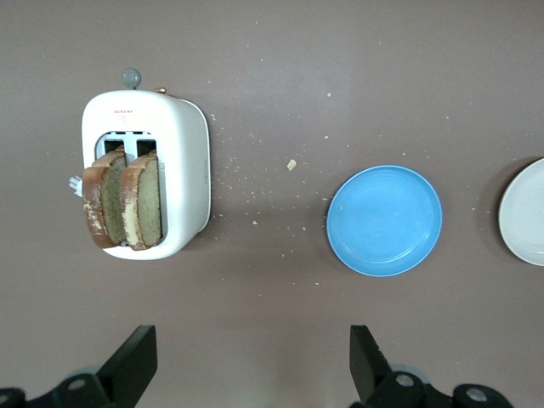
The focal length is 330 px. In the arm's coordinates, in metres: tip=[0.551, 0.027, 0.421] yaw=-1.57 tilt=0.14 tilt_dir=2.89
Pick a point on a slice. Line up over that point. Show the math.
Slice: pixel (103, 176)
Where the gripper would land: (277, 187)
Error right in the image ≈ -0.187 m
Error up in the image ≈ 0.053 m
Image right, in the arm's axes = (cos(yaw), sin(yaw)) = (cos(-1.57), sin(-1.57)) = (0.001, -1.000)
Image up, in the arm's axes = (-sin(yaw), cos(yaw)) = (1.000, 0.001)
Move = error right × image right + error up × image up = -0.187 × (0.001, -1.000) + 0.053 × (1.000, 0.001) = (0.053, 0.187) m
New position = tip + move = (0.551, 0.027) + (0.053, 0.187) = (0.604, 0.214) m
Length of the move = √(0.053² + 0.187²) = 0.194 m
Lined up already (within 0.02 m)? 0.194 ≥ 0.02, so no
